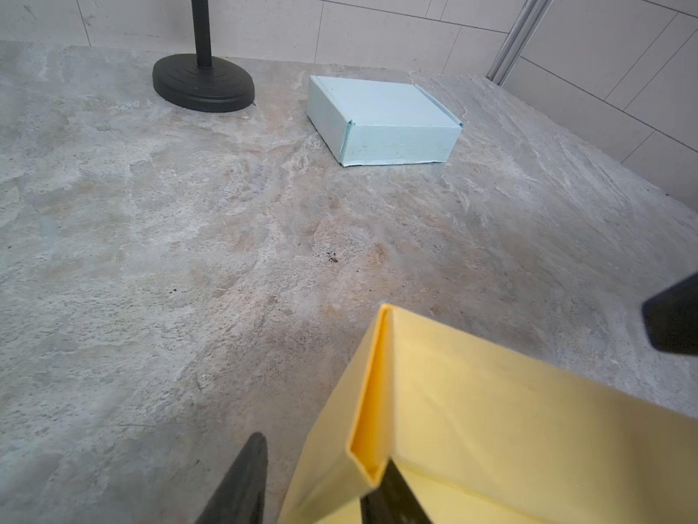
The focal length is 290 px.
What's the distance from my viewpoint to the spot at column 153, row 85 in centimetres? -> 32.2
Find the distance between the spot at column 655, row 391 and the camera. Measure in centimetres. -> 24.3
Find the distance between the spot at column 77, row 284 and the camera. Measure in centimetres. -> 15.5
